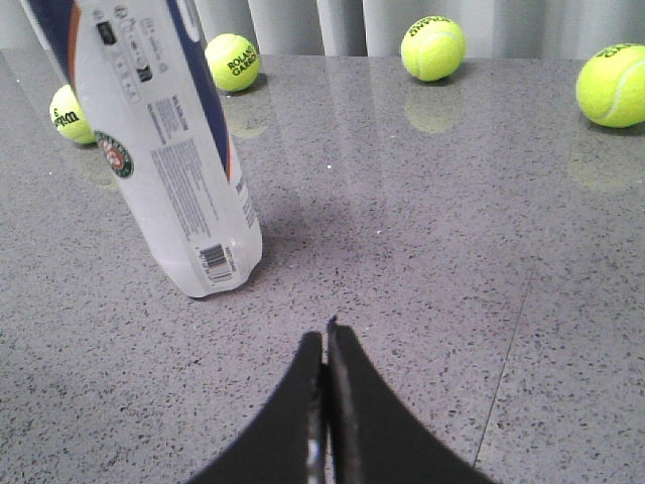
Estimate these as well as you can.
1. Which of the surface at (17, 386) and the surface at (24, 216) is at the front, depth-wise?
The surface at (17, 386) is nearer the lens.
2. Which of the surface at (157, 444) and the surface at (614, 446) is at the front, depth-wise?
The surface at (614, 446) is nearer the lens.
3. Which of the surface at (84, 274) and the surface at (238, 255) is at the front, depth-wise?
The surface at (238, 255) is nearer the lens.
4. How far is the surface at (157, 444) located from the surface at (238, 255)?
About 11.9 cm.
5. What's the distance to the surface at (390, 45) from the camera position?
About 64.8 cm.
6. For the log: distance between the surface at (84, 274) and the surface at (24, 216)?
About 13.5 cm, straight-line.
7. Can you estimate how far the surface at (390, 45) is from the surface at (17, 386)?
I get 55.3 cm.
